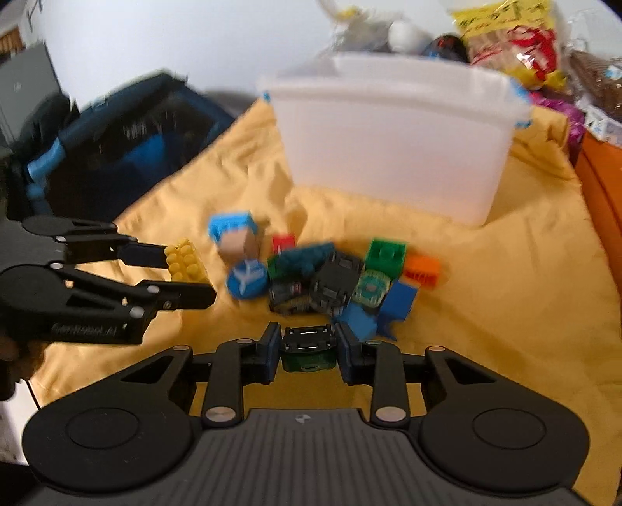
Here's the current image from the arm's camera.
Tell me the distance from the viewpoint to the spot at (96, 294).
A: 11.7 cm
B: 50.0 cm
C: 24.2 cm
A
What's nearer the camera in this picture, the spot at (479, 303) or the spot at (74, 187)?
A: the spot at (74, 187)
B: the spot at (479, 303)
B
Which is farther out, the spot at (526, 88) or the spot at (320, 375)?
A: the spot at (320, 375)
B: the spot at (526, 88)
B
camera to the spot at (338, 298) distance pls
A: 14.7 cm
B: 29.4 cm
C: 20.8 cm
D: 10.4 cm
C
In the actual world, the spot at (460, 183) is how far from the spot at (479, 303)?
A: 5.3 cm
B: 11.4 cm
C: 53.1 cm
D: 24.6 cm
B
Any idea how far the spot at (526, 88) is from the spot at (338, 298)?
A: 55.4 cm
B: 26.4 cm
A
